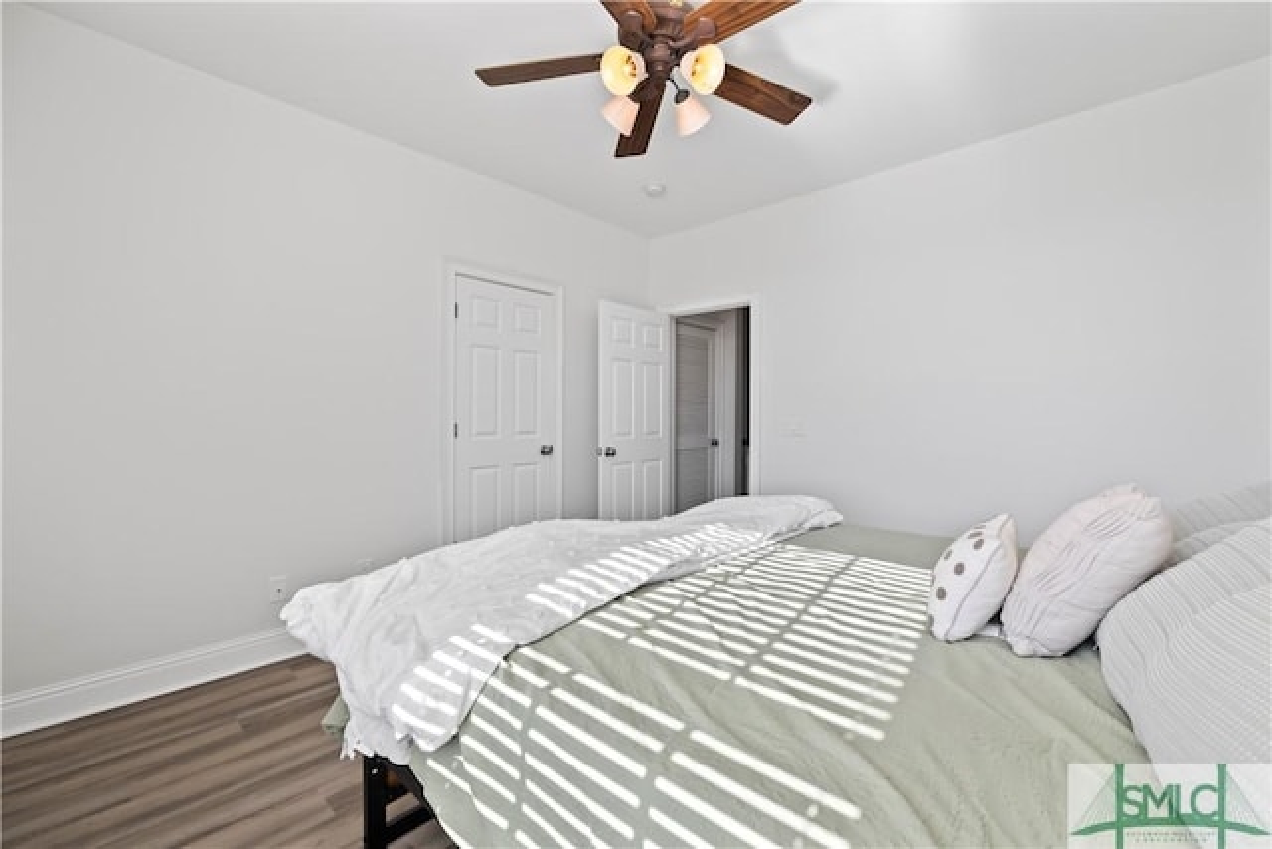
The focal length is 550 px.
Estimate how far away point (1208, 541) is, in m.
1.288
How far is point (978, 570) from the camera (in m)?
1.250
